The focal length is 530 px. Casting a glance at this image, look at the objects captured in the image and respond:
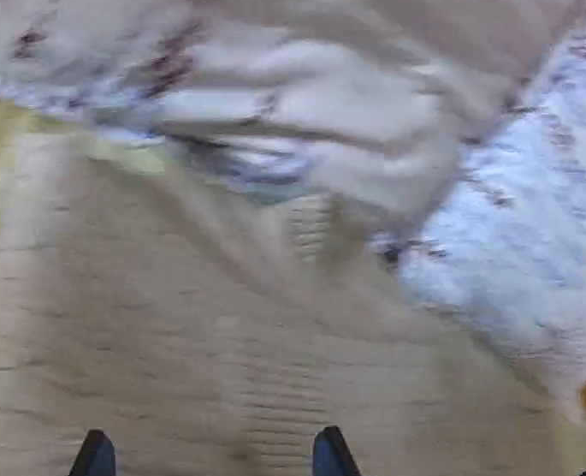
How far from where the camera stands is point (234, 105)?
259mm

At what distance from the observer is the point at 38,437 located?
0.453 ft

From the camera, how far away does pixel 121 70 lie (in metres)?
0.226

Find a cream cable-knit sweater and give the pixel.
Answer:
(220, 373)

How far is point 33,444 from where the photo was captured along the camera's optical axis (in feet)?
0.444

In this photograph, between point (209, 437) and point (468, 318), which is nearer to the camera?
point (209, 437)

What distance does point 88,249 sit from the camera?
197mm

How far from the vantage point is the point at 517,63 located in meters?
0.342

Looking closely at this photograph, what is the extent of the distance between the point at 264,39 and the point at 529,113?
24.5cm

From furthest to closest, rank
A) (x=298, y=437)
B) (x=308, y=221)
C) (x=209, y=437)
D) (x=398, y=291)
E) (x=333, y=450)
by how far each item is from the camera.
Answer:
(x=398, y=291)
(x=308, y=221)
(x=298, y=437)
(x=209, y=437)
(x=333, y=450)

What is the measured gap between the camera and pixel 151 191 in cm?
24.5

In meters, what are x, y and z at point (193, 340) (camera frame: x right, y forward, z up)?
(-0.041, 0.211, -0.042)

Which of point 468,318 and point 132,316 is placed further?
point 468,318

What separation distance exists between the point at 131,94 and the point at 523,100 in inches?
11.79

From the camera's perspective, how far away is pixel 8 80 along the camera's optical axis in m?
0.220

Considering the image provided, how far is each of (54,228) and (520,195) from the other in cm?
33.7

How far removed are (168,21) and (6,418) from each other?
0.571 ft

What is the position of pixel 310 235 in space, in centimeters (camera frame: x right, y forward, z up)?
(1.0, 30.8, 0.1)
